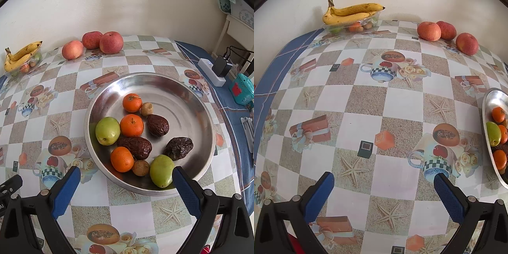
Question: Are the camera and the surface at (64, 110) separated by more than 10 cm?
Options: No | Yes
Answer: Yes

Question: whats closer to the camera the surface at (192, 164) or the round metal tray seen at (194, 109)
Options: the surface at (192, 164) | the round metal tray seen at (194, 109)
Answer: the surface at (192, 164)

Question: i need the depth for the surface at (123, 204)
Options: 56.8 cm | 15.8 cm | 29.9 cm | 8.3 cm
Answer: 15.8 cm

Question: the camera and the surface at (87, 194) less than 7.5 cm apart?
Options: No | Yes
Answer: No

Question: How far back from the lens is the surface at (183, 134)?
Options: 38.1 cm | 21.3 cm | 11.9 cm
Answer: 21.3 cm

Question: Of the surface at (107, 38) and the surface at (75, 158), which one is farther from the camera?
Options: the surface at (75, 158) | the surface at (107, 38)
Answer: the surface at (107, 38)

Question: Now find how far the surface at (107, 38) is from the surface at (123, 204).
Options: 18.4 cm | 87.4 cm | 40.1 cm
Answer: 40.1 cm

